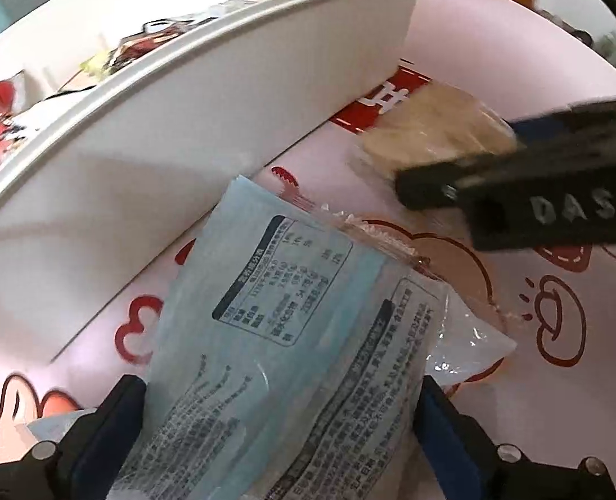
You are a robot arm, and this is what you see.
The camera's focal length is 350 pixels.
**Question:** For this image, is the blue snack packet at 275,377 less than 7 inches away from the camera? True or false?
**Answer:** true

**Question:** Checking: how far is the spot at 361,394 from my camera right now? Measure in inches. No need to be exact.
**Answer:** 3

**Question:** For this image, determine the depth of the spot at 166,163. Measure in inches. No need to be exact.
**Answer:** 4

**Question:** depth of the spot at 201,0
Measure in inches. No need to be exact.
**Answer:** 11

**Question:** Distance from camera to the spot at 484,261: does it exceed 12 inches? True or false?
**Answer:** false

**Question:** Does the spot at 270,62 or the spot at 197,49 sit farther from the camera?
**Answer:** spot at 270,62

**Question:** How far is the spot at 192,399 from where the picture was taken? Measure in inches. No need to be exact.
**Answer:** 3

